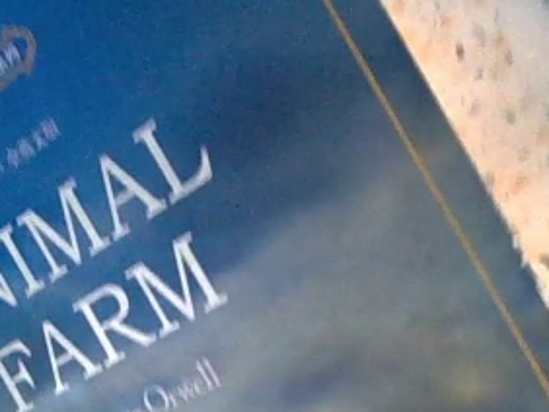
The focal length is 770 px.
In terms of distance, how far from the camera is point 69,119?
0.446 feet

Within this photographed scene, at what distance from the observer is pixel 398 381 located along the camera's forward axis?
0.402 feet

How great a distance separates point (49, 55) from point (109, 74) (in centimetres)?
1.3

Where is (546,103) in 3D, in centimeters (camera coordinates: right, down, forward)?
(4.2, -1.6, 12.3)

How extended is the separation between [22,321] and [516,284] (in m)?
0.09

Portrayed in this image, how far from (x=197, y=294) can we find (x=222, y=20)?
4.6cm

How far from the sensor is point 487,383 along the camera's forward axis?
12.0 centimetres

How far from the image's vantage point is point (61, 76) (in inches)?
5.36

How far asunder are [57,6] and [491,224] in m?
0.08

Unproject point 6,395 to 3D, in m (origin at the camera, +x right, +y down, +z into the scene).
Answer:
(-0.053, 0.037, 0.146)

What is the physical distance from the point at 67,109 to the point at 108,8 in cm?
1.9

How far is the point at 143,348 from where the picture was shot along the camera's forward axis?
0.443 feet

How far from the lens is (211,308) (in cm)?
13.0

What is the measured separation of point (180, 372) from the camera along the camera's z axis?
0.13m

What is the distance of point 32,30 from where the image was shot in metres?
0.14

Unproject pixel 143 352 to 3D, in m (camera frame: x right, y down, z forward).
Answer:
(-0.024, 0.027, 0.135)

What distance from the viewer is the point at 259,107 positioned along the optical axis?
128 millimetres

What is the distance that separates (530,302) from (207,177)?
0.185 ft
